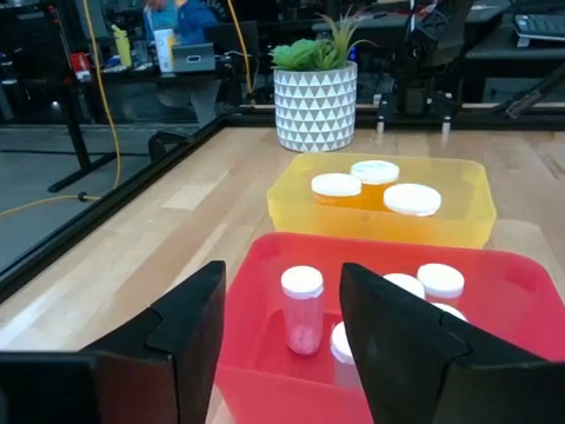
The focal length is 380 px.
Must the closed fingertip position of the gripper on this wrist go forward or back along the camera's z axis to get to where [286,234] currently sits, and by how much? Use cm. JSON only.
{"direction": "forward", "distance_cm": 17.8}

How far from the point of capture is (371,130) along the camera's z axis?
70.9cm

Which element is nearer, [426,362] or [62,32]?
[426,362]

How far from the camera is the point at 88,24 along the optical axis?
2.098m

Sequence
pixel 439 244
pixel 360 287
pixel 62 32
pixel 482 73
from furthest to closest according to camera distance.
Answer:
1. pixel 62 32
2. pixel 482 73
3. pixel 439 244
4. pixel 360 287

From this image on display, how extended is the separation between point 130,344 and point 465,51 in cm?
110.5

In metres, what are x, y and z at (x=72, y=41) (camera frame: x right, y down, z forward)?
(-1.183, -0.959, 2.045)

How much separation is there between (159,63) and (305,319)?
6.880ft

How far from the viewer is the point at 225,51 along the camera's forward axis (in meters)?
2.145

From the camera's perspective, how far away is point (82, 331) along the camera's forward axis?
29.7 centimetres

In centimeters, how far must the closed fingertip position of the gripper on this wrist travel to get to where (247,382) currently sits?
10.7

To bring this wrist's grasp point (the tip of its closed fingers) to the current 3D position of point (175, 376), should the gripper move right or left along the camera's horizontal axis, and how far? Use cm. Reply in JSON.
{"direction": "left", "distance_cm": 1.8}

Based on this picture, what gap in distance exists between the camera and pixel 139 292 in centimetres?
33.7

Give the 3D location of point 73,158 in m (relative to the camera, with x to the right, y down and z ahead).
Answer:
(-1.765, -0.453, 3.069)

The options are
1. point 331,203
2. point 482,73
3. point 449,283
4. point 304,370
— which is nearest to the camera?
point 449,283

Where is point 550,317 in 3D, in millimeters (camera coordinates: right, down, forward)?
(147, 58, 221)

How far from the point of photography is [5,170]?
2.906m

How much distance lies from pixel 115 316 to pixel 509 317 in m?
0.295

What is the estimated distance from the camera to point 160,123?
3.507 meters

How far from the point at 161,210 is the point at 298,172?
0.617 feet

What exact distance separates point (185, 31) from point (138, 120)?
1.736 metres

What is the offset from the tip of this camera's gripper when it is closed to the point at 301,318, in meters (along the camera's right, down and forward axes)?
(0.011, 0.049, 0.140)

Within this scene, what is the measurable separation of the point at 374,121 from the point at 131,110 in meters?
3.281

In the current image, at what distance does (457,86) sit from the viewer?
0.963 meters

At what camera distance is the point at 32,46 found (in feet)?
6.655

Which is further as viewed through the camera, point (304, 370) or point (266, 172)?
point (266, 172)

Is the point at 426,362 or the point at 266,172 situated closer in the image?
the point at 426,362
